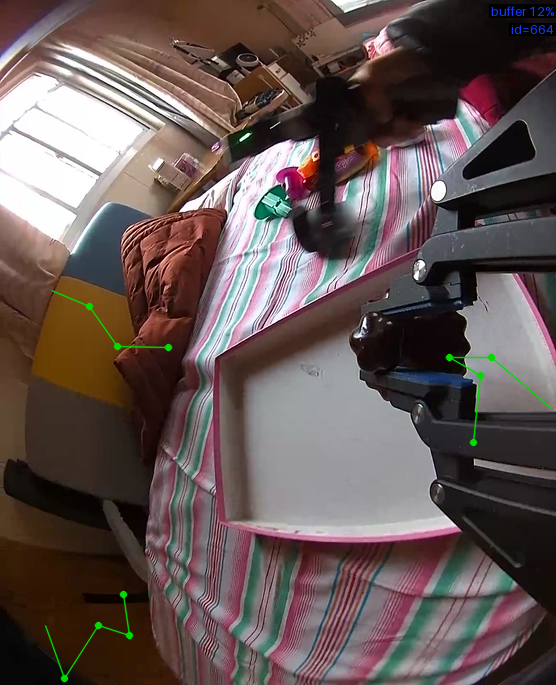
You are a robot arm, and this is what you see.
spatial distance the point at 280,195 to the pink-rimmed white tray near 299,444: 37.3 cm
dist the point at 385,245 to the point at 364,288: 5.1 cm
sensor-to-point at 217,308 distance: 39.7 cm
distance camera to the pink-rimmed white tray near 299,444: 22.0 cm
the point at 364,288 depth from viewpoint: 20.7 cm
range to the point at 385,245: 21.6 cm
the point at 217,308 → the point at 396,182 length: 31.3 cm
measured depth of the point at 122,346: 76.9 cm
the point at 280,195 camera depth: 38.3 cm
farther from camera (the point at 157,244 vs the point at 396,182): The point at 157,244
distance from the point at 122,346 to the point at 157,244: 44.7 cm
